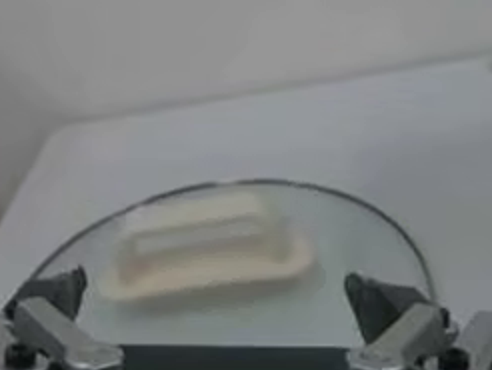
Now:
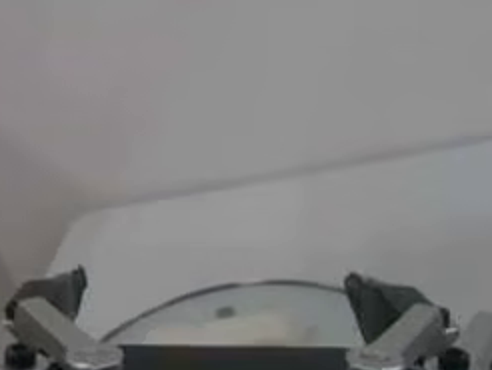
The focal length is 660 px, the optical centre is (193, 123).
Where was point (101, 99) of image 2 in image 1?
[80, 11]
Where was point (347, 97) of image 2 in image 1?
[324, 13]
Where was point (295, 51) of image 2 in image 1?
out of view
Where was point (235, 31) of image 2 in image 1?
out of view
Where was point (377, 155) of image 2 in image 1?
[351, 72]
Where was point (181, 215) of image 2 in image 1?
[158, 126]
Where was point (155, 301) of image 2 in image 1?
[132, 200]
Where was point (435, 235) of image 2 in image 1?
[405, 140]
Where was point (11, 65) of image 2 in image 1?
out of view
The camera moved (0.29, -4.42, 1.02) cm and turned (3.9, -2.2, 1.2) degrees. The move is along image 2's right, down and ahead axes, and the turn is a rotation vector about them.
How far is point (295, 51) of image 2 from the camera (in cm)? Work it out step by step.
Match in image 1: out of view, so can't triangulate
Estimated depth ≈ 68.7 cm
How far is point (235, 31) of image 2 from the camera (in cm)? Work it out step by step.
Match in image 1: out of view, so can't triangulate
Estimated depth ≈ 68.8 cm
